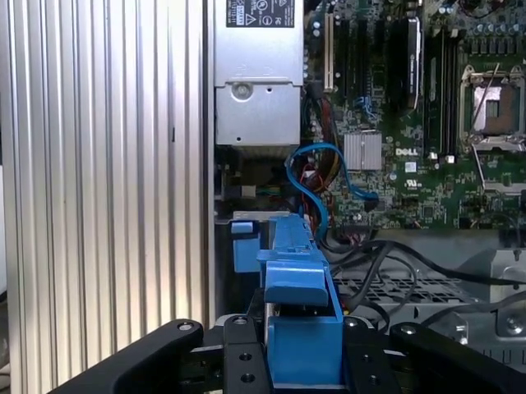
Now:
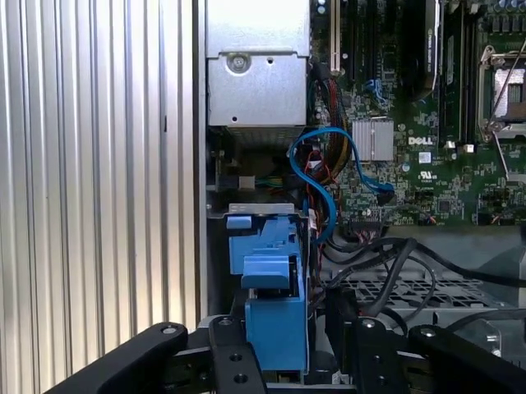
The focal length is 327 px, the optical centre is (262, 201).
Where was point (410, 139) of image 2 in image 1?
[397, 150]
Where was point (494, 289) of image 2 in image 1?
[470, 287]
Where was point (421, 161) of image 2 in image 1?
[407, 170]
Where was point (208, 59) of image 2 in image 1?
[216, 87]
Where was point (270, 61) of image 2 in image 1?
[269, 89]
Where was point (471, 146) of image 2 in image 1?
[451, 157]
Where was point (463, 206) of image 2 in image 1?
[446, 211]
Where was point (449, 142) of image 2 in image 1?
[431, 153]
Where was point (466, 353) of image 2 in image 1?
on the gripper
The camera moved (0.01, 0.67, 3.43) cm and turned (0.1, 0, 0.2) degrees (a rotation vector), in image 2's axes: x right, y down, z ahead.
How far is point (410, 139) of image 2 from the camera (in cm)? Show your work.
In image 1: (397, 150)
Lens distortion: small
Corrected for the turn = (397, 150) rotated by (-0.1, 0, -0.2) degrees = (397, 150)
Parallax in x = 397 - 410 = -13 px
Pixels from centre = 397 - 262 = 135 px
Depth = (focal length · move right - pixels from centre · move ahead) / parallax = (327 · 0.01 - 135 · 3.43) / (-13) = (3.27 - 463.05) / (-13) = -459.78 / (-13) = 35.4 cm
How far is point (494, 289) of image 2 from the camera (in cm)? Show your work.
In image 1: (470, 287)
Lens distortion: small
Corrected for the turn = (470, 287) rotated by (-0.1, 0, -0.2) degrees = (470, 287)
Parallax in x = 470 - 494 = -24 px
Pixels from centre = 470 - 262 = 208 px
Depth = (focal length · move right - pixels from centre · move ahead) / parallax = (327 · 0.01 - 208 · 3.43) / (-24) = (3.27 - 713.44) / (-24) = -710.17 / (-24) = 29.6 cm
